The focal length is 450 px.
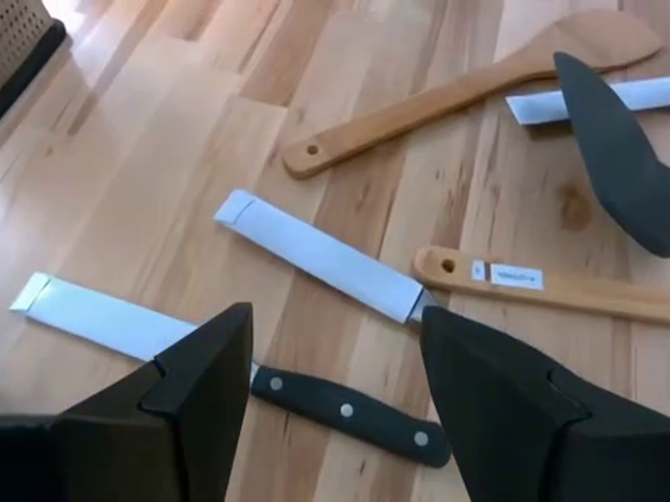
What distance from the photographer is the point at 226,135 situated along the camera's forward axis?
0.313m

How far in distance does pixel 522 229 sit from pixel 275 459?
198mm

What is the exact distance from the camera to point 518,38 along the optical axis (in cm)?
37.3

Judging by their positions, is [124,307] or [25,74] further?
[25,74]

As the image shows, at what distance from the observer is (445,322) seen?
3.80 inches

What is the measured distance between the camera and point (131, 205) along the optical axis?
0.928ft

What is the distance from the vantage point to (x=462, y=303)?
0.865ft

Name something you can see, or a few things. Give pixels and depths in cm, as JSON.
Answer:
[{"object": "black-handled knife", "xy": [346, 412], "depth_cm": 21.9}]

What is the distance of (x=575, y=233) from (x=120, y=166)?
29.7cm

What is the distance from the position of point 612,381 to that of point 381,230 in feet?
0.482

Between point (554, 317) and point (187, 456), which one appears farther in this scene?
point (554, 317)

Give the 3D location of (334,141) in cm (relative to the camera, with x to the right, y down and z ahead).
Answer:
(-0.1, -7.3, 30.4)

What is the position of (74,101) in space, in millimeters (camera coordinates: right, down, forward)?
(-194, -112, 322)

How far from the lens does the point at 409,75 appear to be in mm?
348

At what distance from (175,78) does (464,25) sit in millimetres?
236

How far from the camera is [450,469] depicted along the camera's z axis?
0.223 meters

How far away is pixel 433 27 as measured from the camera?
0.375 meters

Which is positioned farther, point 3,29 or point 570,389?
point 3,29
